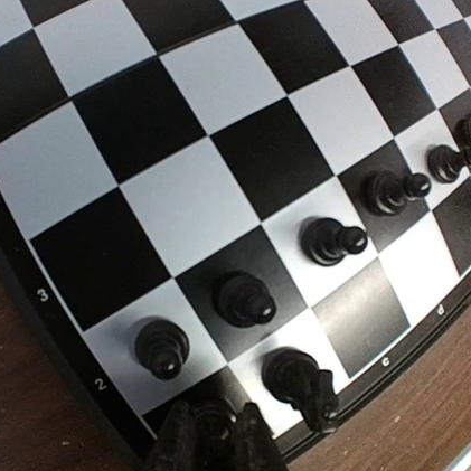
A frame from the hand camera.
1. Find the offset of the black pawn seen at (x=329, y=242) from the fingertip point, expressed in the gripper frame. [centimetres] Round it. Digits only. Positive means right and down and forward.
3, -4, 4
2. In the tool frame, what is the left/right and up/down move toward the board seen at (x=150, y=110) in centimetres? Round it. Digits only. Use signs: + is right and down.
-2, -7
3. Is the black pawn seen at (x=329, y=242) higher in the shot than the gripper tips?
yes
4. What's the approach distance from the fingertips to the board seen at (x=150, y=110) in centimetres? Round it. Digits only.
5
